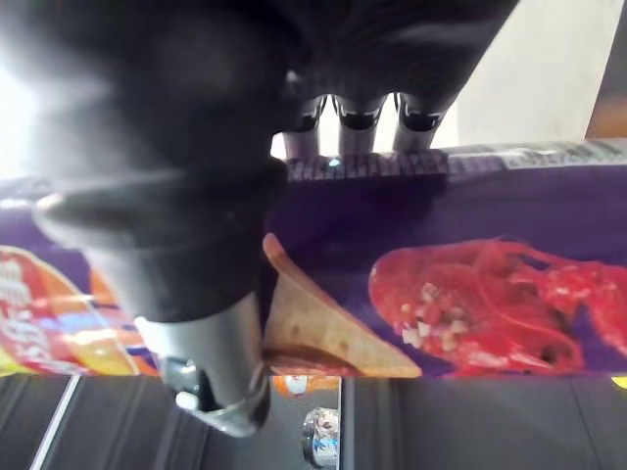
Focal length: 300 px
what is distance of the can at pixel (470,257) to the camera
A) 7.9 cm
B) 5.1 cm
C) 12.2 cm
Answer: A
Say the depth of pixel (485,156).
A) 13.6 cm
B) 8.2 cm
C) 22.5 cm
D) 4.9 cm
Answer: B
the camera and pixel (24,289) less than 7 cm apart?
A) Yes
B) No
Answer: B
